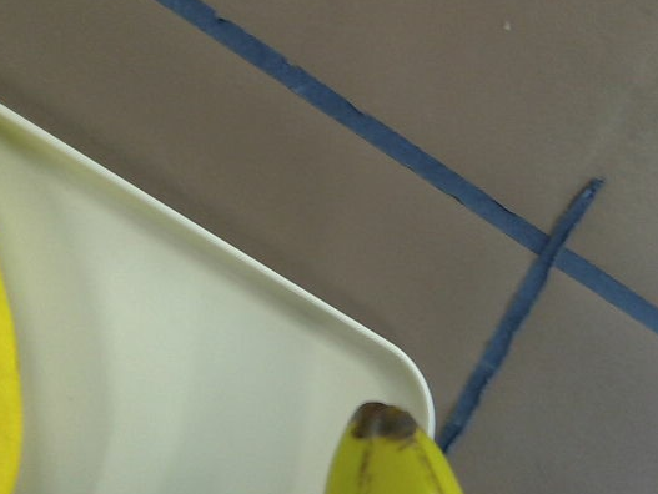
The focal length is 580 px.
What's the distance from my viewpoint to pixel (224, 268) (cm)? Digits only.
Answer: 22.8
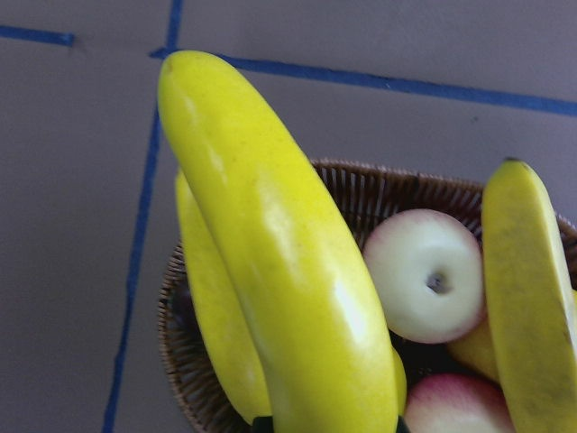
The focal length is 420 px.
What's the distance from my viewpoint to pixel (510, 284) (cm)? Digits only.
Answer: 21.6
